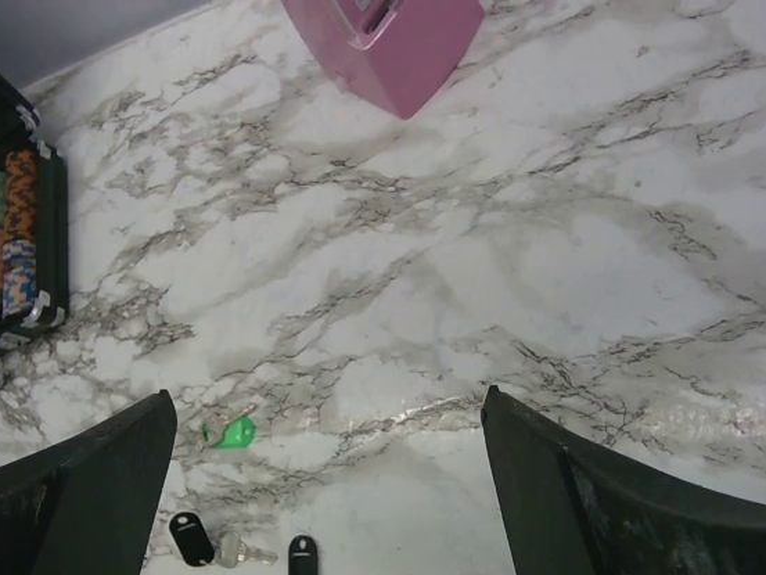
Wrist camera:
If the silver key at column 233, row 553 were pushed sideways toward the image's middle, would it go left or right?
Right

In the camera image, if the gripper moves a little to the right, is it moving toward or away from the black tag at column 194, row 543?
Away from

